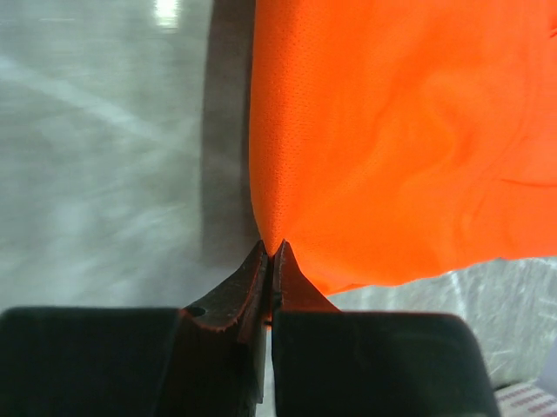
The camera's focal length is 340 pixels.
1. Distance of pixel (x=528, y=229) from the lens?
approximately 298 millimetres
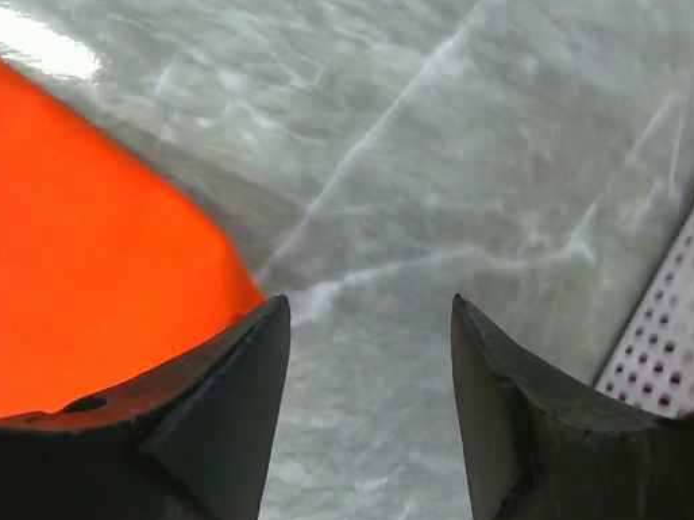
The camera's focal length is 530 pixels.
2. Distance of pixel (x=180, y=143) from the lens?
approximately 205 millimetres
